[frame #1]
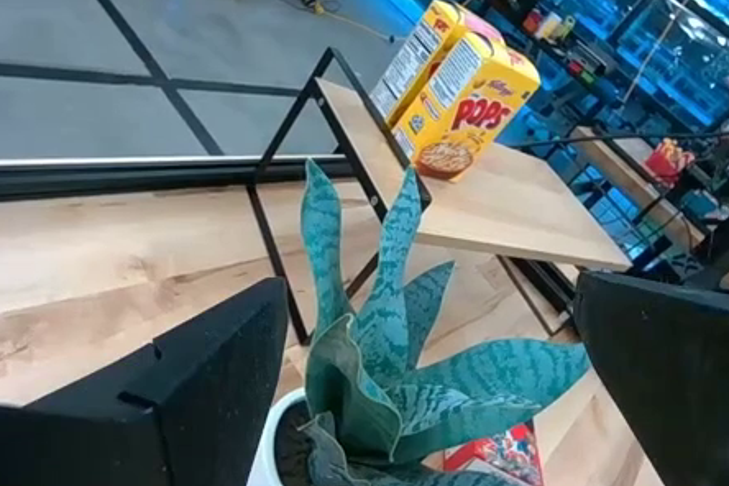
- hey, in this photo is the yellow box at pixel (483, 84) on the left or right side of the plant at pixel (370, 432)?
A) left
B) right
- B)
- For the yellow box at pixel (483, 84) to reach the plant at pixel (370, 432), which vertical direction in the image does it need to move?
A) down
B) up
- A)
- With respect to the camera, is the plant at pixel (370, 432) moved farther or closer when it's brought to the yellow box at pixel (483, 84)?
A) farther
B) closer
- A)
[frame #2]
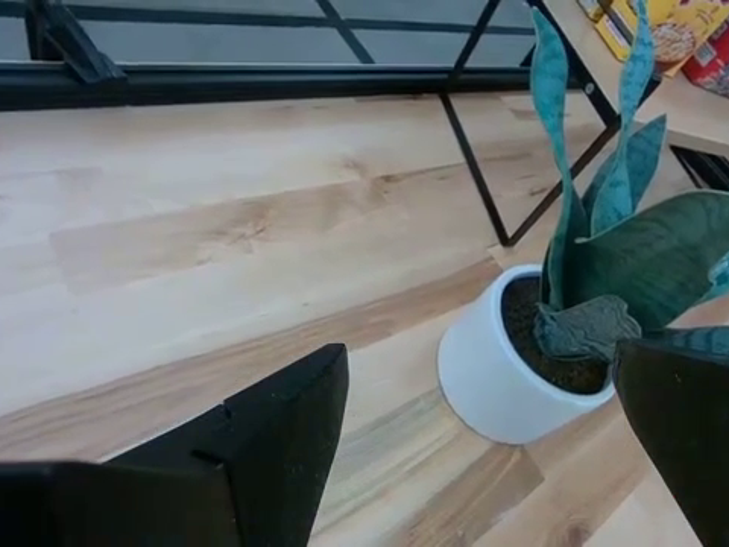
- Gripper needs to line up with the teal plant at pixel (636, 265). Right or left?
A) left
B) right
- B)
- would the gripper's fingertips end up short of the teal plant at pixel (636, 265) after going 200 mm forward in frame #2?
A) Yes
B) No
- B)
